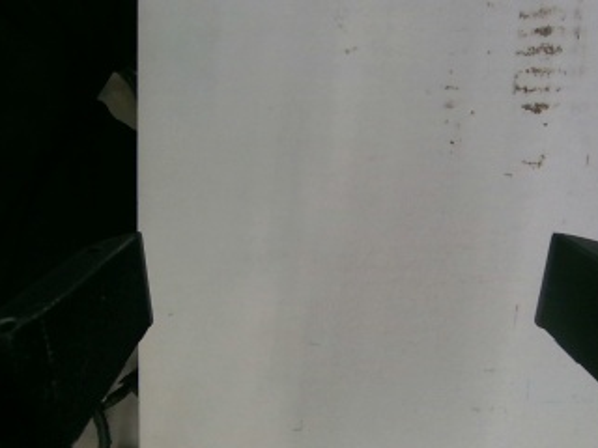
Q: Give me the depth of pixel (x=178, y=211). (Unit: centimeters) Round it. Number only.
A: 24
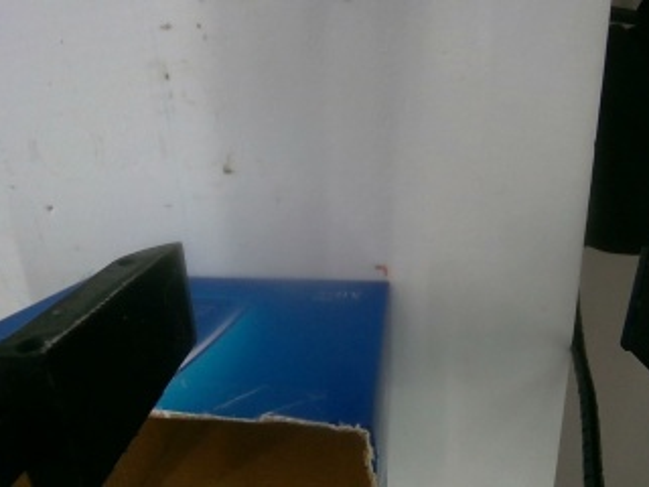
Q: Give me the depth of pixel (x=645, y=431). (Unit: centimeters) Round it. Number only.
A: 103
